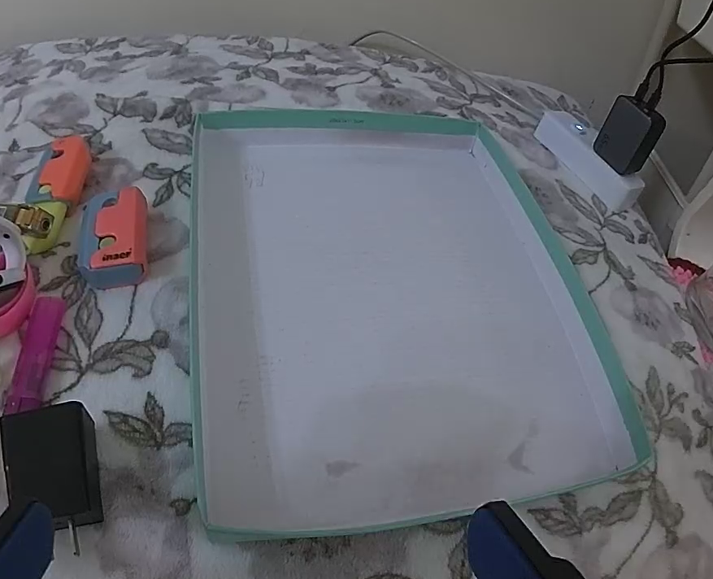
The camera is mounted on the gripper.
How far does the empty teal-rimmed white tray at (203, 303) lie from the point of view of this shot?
0.269 meters
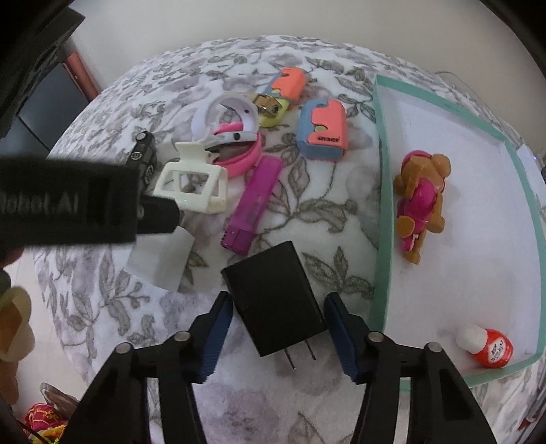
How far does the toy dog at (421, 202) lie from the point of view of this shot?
0.100 meters
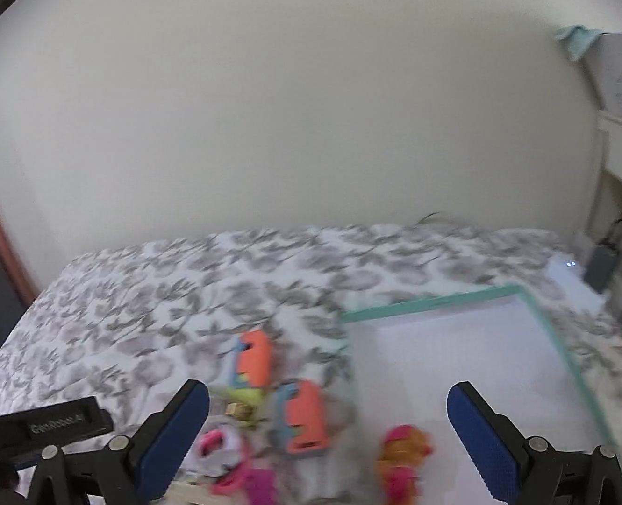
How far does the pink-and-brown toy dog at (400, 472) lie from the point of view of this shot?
0.144 meters
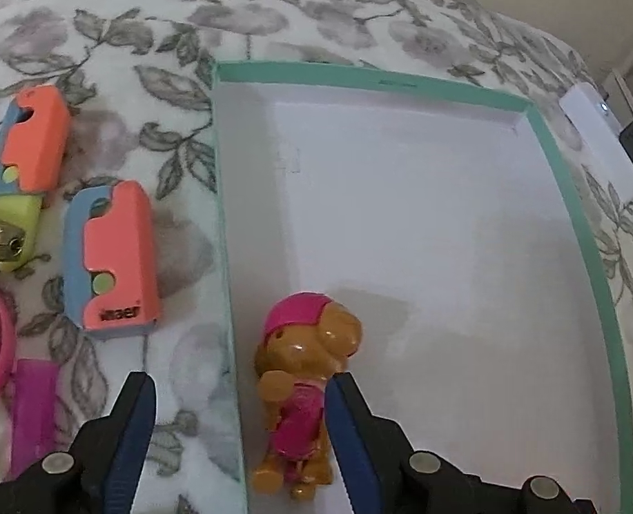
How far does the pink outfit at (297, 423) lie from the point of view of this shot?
0.139 meters
